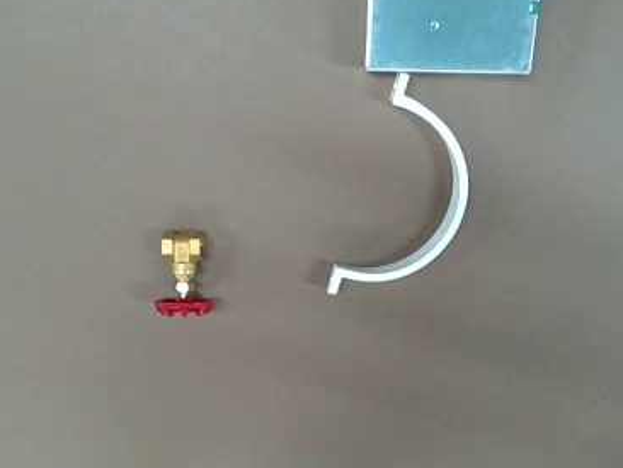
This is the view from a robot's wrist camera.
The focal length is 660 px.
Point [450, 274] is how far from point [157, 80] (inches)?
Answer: 12.3 in
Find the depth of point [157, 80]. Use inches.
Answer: 22.1 in
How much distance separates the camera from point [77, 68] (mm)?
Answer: 556 mm
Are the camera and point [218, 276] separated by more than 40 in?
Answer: no
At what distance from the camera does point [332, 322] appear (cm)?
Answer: 62.4 cm
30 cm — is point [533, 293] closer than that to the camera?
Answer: no
